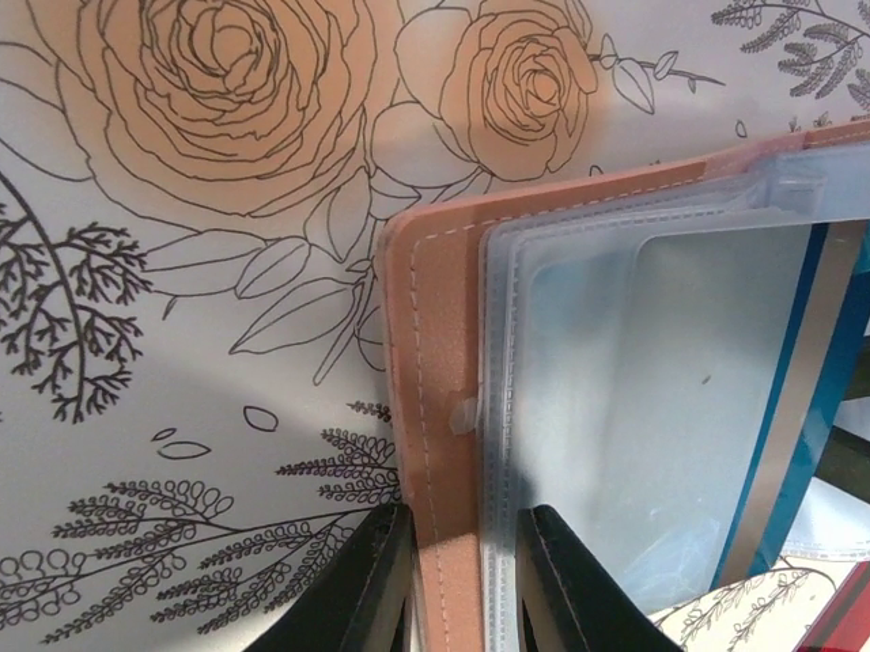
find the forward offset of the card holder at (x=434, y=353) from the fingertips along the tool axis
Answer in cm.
0.6 cm.
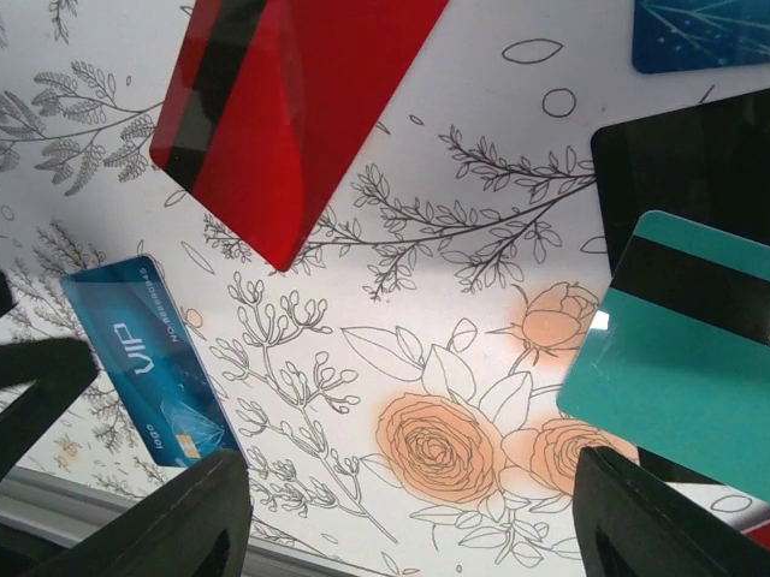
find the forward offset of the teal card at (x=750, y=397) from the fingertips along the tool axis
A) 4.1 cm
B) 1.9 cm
B
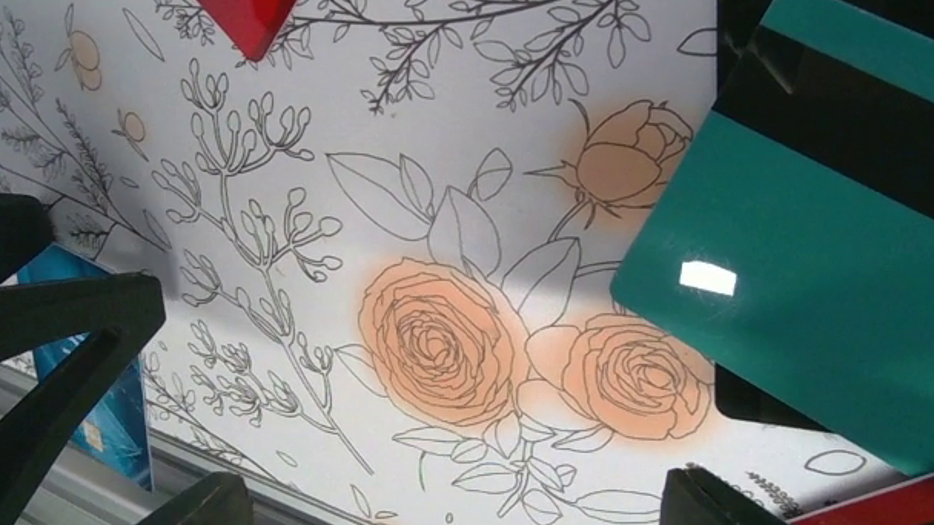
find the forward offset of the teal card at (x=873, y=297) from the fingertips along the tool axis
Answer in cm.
1.3 cm.
